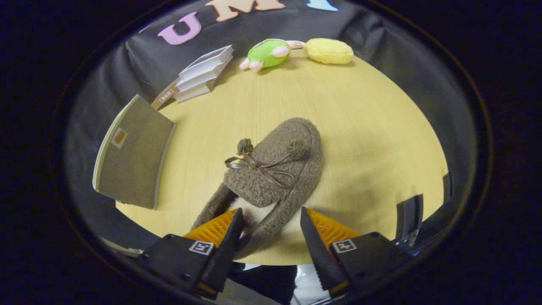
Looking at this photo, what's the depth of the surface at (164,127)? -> 11 inches
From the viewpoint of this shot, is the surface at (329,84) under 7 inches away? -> no
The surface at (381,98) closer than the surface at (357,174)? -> no
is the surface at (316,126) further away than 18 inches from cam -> no
